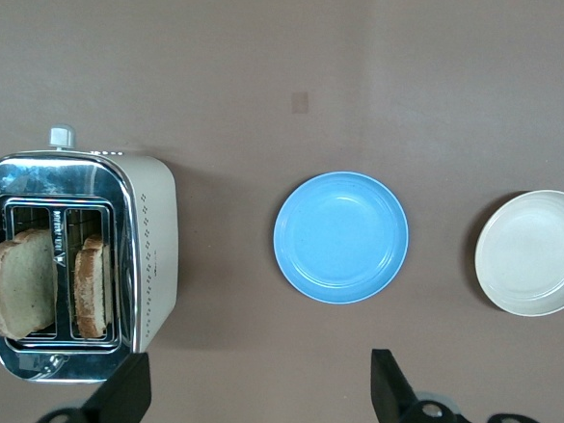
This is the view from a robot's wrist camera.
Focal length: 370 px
Along the camera's viewing axis, point (26, 256) is 0.37 m out.
Looking through the camera, point (334, 53) is about 0.53 m away.
In camera coordinates, point (184, 400) has a depth of 0.60 m.
The depth at point (340, 316) is 0.59 m.
From the lens, point (308, 408) is about 0.61 m away.
